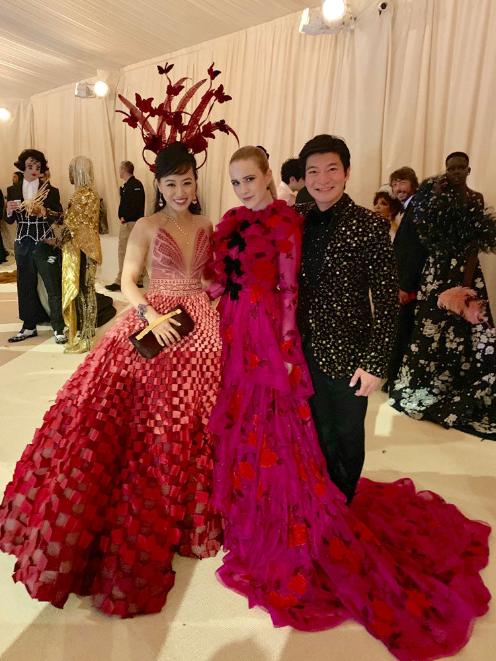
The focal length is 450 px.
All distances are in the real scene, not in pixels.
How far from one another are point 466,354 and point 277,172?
3.17 m

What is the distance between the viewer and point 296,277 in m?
1.49

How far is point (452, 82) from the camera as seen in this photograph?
11.3ft

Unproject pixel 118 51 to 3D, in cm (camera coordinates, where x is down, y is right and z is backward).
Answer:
(-374, -174, -600)

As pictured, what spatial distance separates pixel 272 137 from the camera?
193 inches

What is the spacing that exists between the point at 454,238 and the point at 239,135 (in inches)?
135

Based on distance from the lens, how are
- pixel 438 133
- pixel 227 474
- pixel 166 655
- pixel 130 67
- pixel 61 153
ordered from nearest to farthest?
pixel 166 655, pixel 227 474, pixel 438 133, pixel 130 67, pixel 61 153

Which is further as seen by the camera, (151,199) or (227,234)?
(151,199)

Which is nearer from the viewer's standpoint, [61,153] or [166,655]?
[166,655]

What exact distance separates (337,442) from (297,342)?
427mm

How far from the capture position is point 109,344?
6.07 ft

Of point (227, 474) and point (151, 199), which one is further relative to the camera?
point (151, 199)

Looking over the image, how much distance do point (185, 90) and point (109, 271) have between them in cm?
285

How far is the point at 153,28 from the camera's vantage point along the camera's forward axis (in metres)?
5.12

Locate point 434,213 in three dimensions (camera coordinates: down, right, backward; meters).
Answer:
(-0.70, 1.11, -2.67)

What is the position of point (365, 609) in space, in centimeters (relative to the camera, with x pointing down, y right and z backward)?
(91, 38, -145)

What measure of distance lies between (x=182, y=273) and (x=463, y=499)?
1.67 m

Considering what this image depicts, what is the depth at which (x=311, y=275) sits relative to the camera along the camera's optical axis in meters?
1.48

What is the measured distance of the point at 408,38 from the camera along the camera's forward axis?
3660 millimetres

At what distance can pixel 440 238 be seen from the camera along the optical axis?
269cm

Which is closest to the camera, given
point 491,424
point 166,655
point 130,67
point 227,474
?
point 166,655

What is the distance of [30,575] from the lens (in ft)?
4.75

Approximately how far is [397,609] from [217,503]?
2.30 feet
